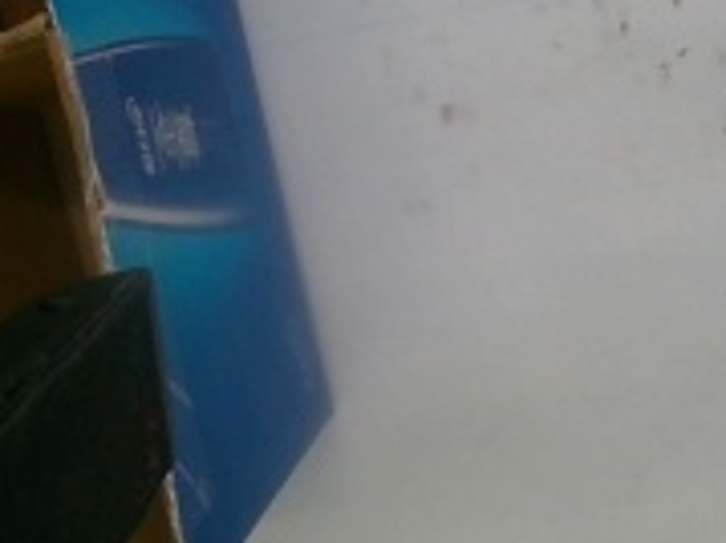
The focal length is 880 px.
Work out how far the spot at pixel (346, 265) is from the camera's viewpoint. 38.2 cm.
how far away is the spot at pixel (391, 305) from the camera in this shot 38.2 cm.
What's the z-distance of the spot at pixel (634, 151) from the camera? 35.2 cm.
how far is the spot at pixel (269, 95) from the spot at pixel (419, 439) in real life 16.2 cm.
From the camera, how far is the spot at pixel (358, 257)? 38.1 cm.
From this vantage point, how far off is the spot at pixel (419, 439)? 39.1 cm.
